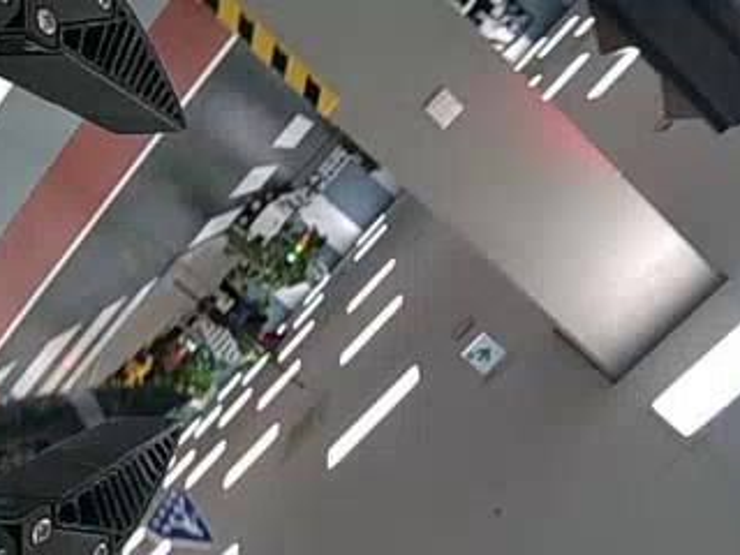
Q: Say the depth of the point at 253,308.
A: 8.15 m
Q: What is the distance between the camera and the point at 230,105?
A: 3.48 m
Q: Give the depth of the point at 574,149 relative to the camera.
A: 2.18 m
Q: Can you estimate how far the point at 230,105 is from the point at 516,313?
A: 2.55 m
Q: Pick the farther one: the point at 616,257 or the point at 687,160.
A: The point at 687,160
Q: The point at 172,338: more than 5.2 m from the lens or not? Write 1 for yes and 0 for no.
A: 1
Q: Range to the point at 516,313?
A: 3.72 m
